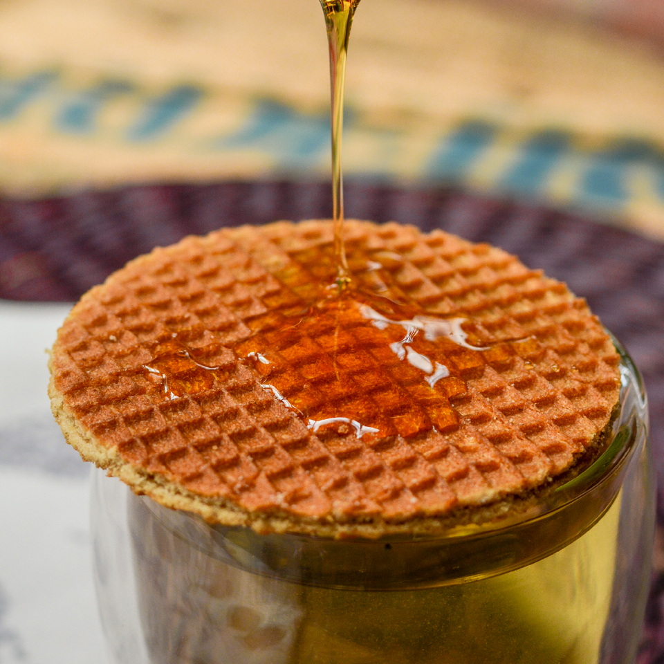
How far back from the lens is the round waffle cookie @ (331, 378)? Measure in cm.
22.0 cm or so.
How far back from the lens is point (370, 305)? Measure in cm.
23.5 cm or so.
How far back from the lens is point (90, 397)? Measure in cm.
21.8 cm or so.
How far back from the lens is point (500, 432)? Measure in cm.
21.5 cm or so.
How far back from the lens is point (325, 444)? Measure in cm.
21.2 cm or so.
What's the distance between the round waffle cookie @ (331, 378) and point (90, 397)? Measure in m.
roughly 0.038 m
